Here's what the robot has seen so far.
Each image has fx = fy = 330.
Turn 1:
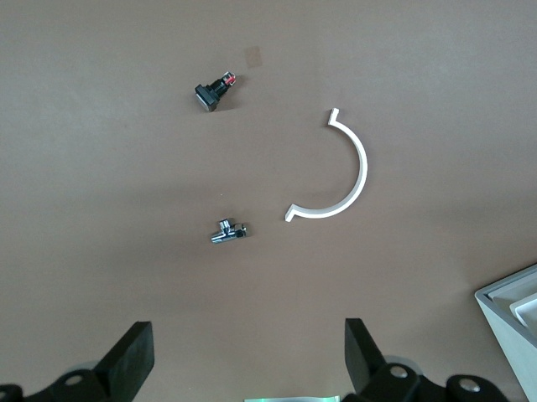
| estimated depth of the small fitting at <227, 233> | 546 mm |
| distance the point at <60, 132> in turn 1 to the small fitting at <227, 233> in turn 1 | 326 mm |
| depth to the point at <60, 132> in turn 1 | 535 mm |
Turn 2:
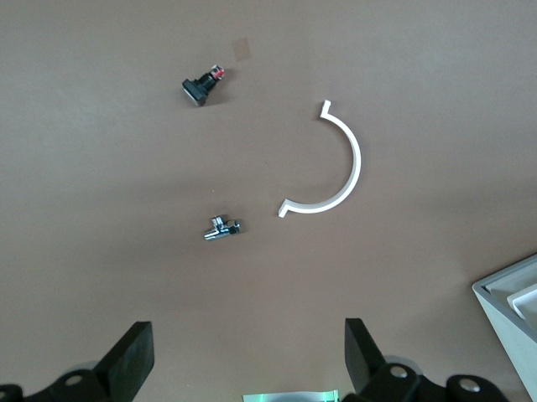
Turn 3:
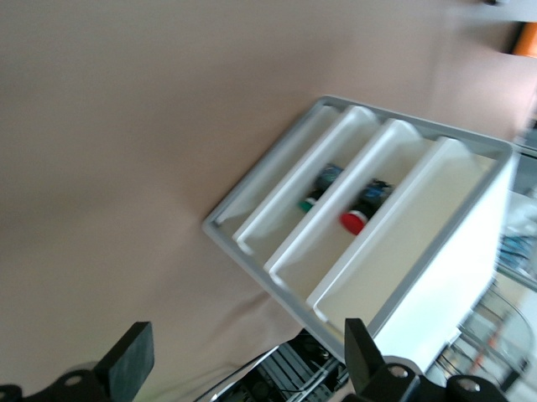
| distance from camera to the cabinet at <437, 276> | 332 mm |
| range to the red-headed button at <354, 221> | 411 mm |
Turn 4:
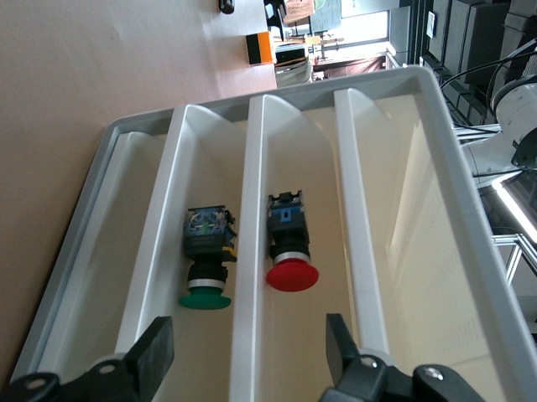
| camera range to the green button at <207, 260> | 248 mm |
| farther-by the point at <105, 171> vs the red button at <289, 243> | 43 mm |
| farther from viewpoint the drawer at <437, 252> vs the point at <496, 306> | The drawer at <437, 252> |
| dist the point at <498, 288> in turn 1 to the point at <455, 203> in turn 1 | 169 mm |
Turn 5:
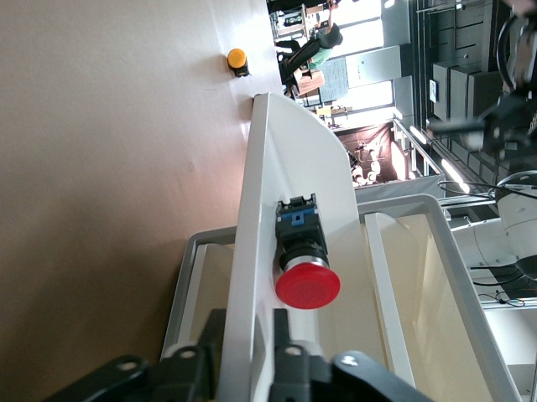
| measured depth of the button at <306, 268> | 195 mm |
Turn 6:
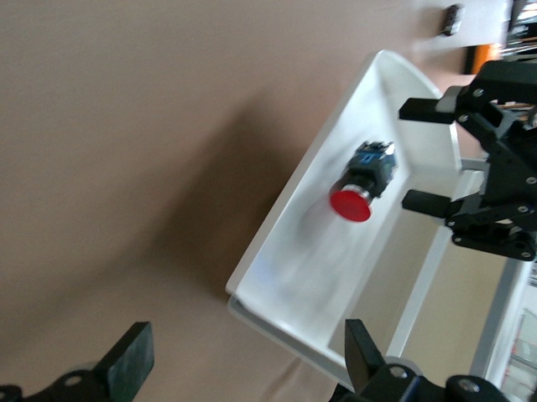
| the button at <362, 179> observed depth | 288 mm |
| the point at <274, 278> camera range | 270 mm |
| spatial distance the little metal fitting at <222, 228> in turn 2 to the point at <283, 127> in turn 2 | 190 mm |
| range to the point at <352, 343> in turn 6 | 134 mm |
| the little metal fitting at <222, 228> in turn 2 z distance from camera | 538 mm |
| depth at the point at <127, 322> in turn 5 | 276 mm |
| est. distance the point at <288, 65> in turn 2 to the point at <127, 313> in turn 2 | 524 mm |
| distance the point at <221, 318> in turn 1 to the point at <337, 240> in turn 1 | 261 mm |
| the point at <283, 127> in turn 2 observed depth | 508 mm |
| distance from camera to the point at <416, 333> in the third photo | 387 mm |
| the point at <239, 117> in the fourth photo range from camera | 284 mm |
